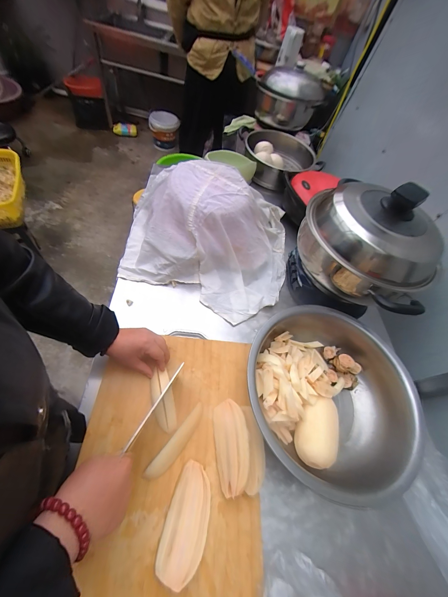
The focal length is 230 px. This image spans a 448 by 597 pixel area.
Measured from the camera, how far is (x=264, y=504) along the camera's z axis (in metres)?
0.432

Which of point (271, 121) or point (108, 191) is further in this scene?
point (108, 191)

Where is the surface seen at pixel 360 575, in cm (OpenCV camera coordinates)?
(23.3, 47.5, 40.0)

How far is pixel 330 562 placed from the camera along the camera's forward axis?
1.311ft

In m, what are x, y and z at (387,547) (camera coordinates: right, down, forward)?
(0.297, 0.453, 0.424)

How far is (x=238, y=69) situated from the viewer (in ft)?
4.536

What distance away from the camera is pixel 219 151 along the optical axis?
973mm

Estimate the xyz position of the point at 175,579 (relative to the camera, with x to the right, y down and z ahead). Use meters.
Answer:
(-0.069, 0.405, 0.336)

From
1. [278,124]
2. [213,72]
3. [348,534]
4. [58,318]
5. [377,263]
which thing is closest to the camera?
[58,318]

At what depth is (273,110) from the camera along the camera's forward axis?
1.114m

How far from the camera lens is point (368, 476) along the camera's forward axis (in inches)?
16.37

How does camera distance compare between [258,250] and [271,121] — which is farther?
[271,121]

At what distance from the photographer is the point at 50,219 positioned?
5.505 ft

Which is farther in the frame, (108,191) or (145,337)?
(108,191)

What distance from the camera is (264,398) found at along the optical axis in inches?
18.95

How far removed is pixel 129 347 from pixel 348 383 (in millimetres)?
513

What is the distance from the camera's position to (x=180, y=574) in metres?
0.340

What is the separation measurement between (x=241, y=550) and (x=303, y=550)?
0.369ft

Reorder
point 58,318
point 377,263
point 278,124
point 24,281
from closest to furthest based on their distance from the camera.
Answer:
point 24,281
point 58,318
point 377,263
point 278,124

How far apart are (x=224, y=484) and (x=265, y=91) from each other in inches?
61.77

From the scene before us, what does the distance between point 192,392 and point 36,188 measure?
223.0 cm

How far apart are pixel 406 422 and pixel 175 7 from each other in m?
2.343

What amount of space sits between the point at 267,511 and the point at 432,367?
0.554m
